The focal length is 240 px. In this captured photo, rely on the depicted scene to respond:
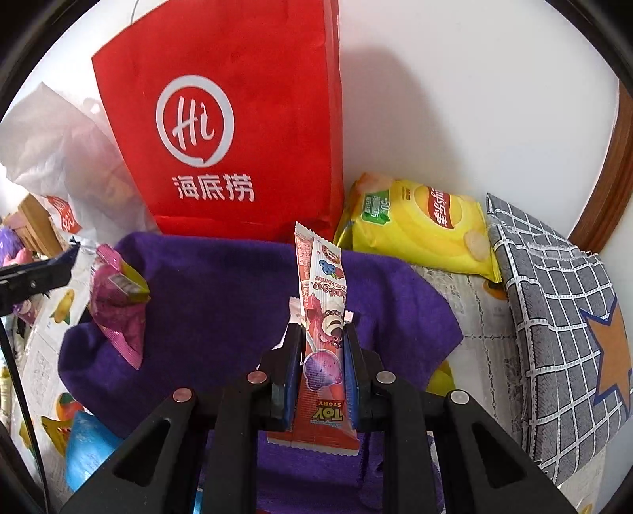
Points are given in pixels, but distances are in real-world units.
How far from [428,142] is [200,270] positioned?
0.305 metres

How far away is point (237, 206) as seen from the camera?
0.208 m

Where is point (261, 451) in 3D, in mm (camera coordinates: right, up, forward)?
(-43, -132, 136)

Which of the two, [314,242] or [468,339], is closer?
[314,242]

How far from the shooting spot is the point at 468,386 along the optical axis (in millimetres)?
159

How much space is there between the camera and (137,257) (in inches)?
9.59

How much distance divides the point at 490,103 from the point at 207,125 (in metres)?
0.306

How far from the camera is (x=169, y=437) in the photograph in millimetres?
46

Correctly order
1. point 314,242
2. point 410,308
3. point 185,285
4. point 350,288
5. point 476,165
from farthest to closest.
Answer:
point 476,165
point 185,285
point 350,288
point 410,308
point 314,242

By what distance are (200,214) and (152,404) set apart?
0.192 m

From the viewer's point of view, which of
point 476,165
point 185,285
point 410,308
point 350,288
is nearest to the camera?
point 410,308

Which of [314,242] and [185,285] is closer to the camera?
[314,242]

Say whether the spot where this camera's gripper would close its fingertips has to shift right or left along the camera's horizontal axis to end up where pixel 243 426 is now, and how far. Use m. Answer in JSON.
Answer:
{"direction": "left", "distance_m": 0.023}

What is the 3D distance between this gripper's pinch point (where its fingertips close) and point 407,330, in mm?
77

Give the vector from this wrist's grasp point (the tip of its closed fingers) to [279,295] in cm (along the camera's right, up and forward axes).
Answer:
(-3.9, 1.2, 9.0)

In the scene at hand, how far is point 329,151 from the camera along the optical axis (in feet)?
0.506

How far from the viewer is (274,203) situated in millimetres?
197

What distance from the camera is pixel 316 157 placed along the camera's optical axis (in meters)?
0.159

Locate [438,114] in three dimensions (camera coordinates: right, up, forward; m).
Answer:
(0.137, 0.181, 0.219)

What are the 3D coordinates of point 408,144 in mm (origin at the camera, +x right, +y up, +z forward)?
(106, 152, 257)

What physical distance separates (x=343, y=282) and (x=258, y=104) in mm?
129

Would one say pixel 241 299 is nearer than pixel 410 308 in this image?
No

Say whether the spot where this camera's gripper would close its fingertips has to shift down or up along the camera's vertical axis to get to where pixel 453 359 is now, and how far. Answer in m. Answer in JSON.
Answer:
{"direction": "down", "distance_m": 0.041}

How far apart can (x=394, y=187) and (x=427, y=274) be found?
0.100m

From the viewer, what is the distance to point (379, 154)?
273 mm

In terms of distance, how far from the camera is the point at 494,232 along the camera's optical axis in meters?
0.203
